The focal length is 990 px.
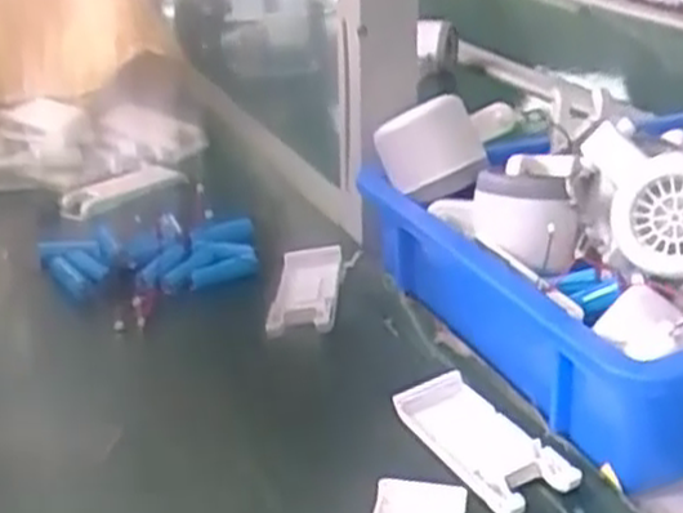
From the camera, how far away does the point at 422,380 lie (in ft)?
1.708

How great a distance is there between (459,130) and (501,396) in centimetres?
19.5

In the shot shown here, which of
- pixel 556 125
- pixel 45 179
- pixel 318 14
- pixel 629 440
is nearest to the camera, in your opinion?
pixel 629 440

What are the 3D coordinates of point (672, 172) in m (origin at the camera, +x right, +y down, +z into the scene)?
(0.153, -0.039, 0.469)

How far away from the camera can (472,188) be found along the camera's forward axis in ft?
1.899

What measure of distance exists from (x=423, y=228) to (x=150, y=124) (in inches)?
14.74

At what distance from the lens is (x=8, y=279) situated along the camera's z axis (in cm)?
67.1

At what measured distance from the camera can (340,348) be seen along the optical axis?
583 mm

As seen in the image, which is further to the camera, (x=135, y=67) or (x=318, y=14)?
(x=318, y=14)

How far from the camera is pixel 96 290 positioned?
650 mm

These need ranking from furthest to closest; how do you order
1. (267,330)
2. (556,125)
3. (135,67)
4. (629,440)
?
(135,67) > (556,125) > (267,330) > (629,440)

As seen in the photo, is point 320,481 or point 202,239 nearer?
point 320,481

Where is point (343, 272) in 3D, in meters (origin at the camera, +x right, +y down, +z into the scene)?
(0.001, 0.011, 0.666)

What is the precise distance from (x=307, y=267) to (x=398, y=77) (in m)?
0.143

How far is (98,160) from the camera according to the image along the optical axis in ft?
2.733

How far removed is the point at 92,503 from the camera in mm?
452

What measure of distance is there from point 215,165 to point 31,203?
0.514ft

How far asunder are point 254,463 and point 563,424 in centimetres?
14.7

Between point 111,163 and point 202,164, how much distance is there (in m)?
0.077

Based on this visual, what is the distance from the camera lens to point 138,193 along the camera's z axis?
781mm

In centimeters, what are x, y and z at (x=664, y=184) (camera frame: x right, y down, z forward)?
(14.9, -3.3, 46.5)

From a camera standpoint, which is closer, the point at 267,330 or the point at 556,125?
the point at 267,330

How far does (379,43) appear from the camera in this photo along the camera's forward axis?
0.635m
